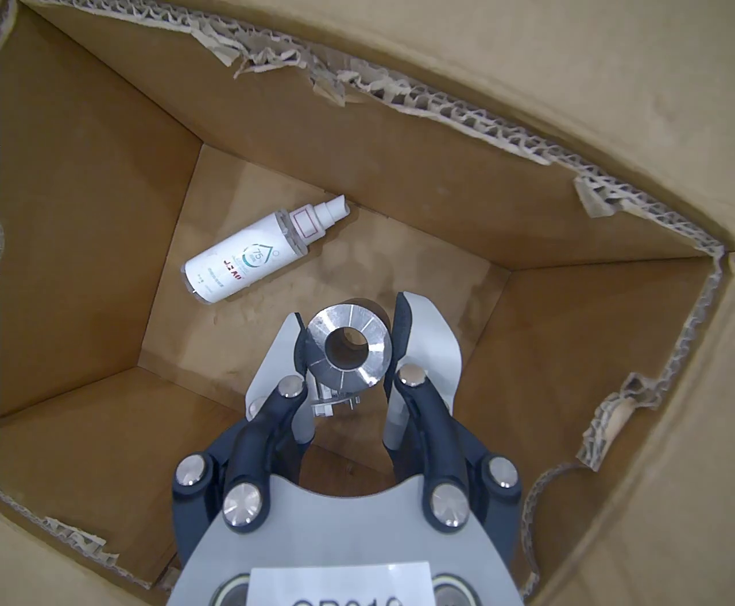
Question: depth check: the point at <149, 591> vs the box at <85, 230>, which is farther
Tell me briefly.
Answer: The box at <85, 230> is further.

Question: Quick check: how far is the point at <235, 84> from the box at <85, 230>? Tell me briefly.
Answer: The distance is about 14.5 cm.

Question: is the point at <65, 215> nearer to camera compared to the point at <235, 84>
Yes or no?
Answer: no

